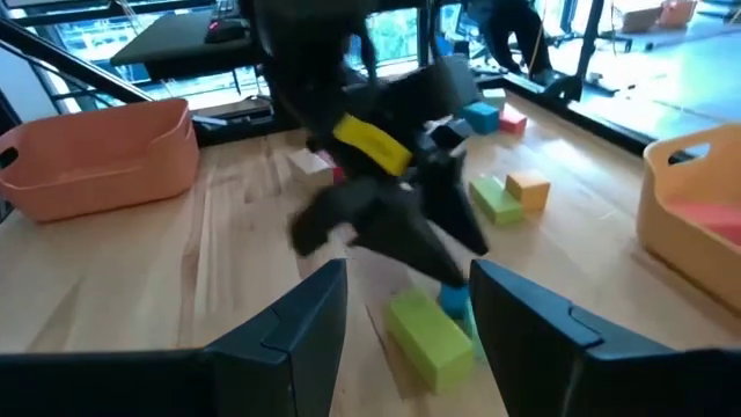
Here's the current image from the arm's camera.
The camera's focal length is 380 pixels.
The gripper's maximum opening is 5.2 cm. Is the green block at (435, 345) narrow enough to go between the fingers? Write 1 for yes and 0 for no.
1
With the green block at (435, 345) as the reference, is the red block at (513, 121) down or up on screen?
Up
Determine whether the cube at (528, 185) must move left or right to become horizontally centred in the image.
Left
Which way, closer to the camera or farther from it, must the red block at (513, 121) be carried to arrive at the green block at (435, 345)?
Closer
If the red block at (513, 121) is your reference, is the cube at (528, 185) up or down in this image?
Down
To be horizontally centred in the wrist-camera photo, does the red block at (513, 121) need to move right or left?
Left
